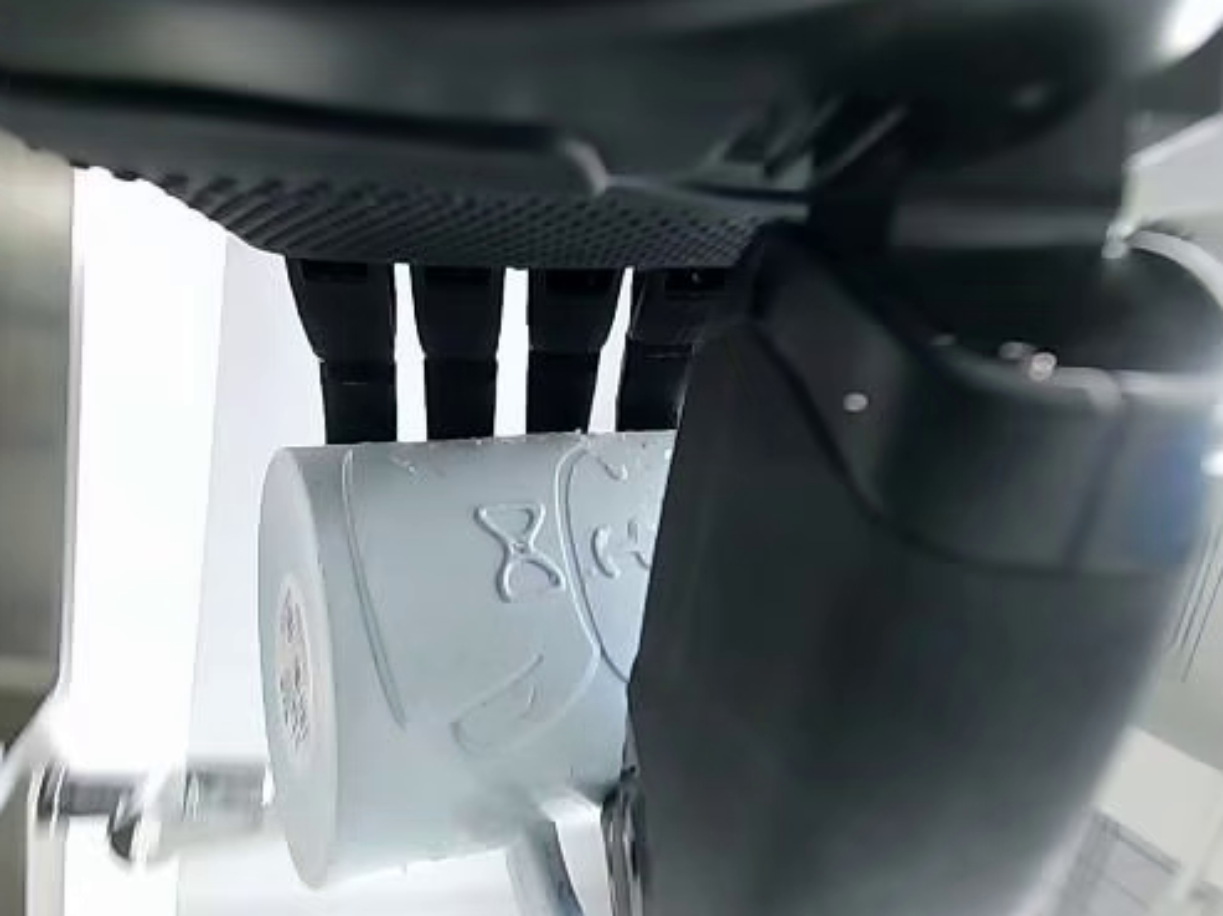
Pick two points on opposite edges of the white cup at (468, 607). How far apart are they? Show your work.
Physical span ≈ 6.2 cm
Edge pixels: (461, 443), (480, 847)
Apparent span = √((480 − 461)² + (847 − 443)²) = 404 px
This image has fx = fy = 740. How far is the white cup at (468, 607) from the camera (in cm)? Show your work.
Depth = focal length × physical span ÷ apparent span = 740 × 6.2 ÷ 404 = 11.4 cm
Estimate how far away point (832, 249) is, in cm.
4.9
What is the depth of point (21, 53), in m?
0.04
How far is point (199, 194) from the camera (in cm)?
6.8
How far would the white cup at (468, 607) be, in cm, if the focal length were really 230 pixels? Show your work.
Depth = focal length × physical span ÷ apparent span = 230 × 6.2 ÷ 404 = 3.5 cm
